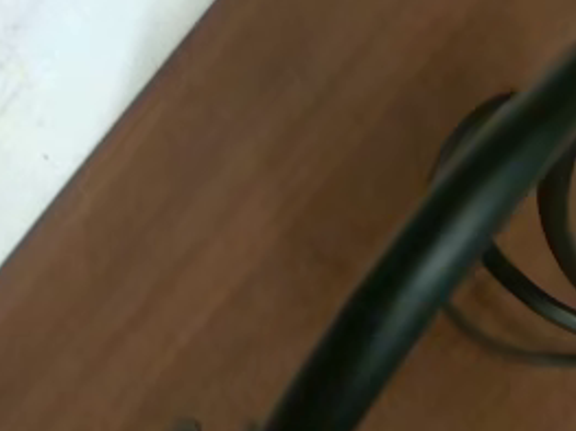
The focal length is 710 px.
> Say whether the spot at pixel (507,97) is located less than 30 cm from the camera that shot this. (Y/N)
N
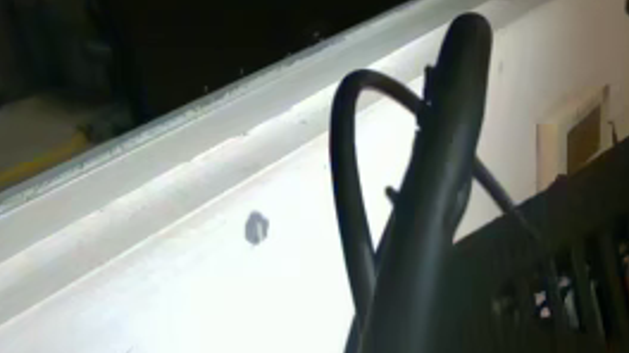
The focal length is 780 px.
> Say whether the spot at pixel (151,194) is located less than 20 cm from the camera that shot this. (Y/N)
N
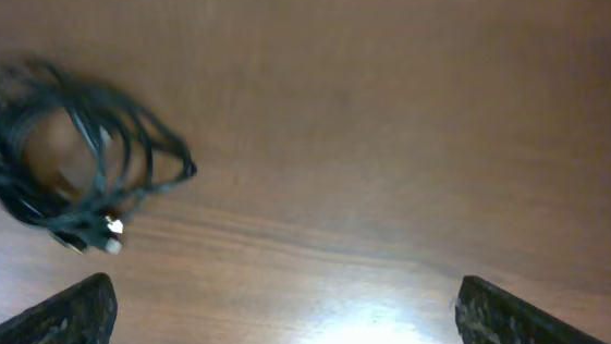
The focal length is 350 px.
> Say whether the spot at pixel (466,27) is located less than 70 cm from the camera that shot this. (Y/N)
Y
